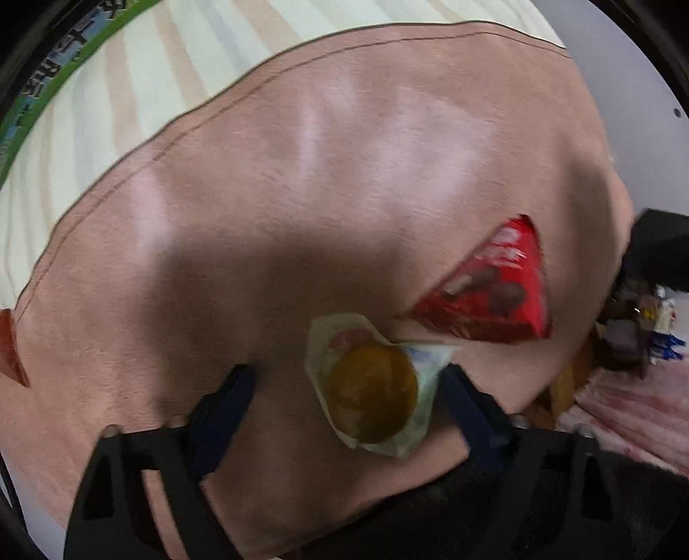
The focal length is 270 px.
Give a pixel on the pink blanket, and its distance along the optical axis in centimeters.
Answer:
(345, 172), 11.4 centimeters

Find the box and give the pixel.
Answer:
[48, 69]

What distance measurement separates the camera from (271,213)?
109 mm

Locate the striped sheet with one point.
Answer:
[108,86]

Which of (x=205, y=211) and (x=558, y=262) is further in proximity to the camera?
(x=558, y=262)

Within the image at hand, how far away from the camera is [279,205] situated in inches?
4.31

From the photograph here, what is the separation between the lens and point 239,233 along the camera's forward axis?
105 mm

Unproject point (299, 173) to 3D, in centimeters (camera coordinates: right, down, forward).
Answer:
(-2.1, -5.4, 11.0)

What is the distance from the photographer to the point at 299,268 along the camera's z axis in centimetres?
11.1

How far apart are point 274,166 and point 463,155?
96 millimetres

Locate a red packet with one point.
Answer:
[495, 293]

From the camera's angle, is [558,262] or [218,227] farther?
[558,262]

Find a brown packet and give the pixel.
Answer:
(9, 345)

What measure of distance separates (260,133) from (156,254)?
0.242ft

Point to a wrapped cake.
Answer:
(370,388)

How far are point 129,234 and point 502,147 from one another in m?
0.21

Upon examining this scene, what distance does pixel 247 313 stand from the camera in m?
0.11

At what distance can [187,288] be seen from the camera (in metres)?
0.10

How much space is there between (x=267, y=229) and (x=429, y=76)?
4.86 inches

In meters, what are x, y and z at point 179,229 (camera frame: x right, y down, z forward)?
(-0.075, -0.029, 0.099)

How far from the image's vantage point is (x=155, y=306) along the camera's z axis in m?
0.10

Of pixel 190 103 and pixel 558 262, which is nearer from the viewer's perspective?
pixel 190 103

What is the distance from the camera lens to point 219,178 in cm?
10.0
